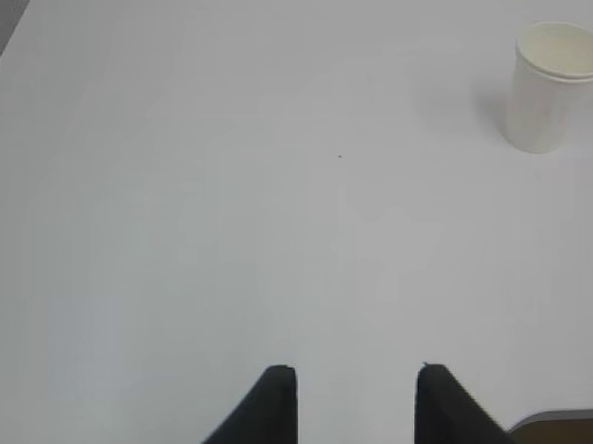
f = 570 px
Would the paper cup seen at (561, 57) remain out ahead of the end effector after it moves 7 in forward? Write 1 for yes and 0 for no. 1
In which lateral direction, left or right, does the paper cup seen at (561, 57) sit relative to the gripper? Right
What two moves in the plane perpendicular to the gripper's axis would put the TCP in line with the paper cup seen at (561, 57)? Right 6.8 in / up 2.3 in
